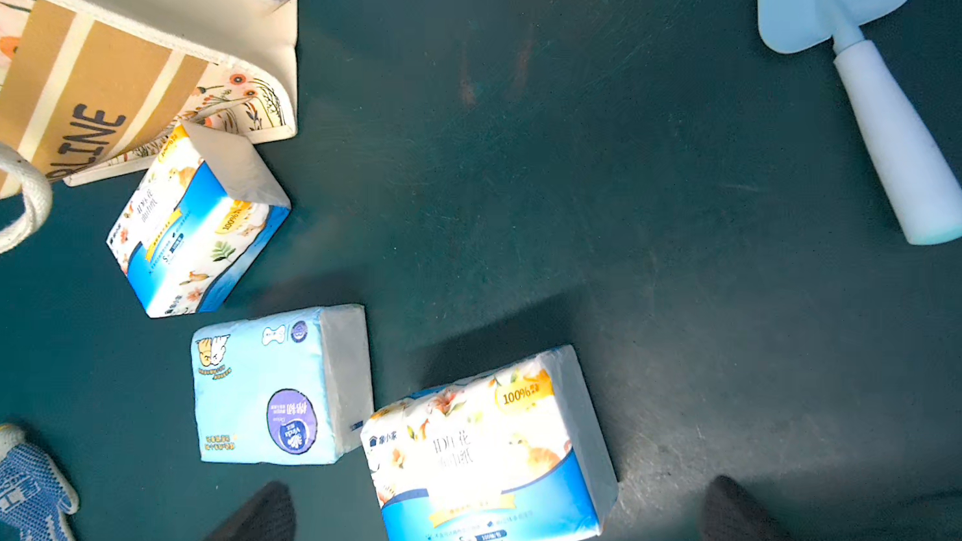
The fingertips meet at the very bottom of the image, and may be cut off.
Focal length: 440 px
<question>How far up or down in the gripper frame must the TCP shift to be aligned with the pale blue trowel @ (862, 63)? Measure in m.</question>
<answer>It's 0.072 m up.</answer>
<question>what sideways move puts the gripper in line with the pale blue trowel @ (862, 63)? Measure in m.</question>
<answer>Best guess: 0.195 m to the right.</answer>
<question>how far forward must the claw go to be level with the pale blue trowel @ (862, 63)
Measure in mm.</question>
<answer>Around 187 mm forward.</answer>
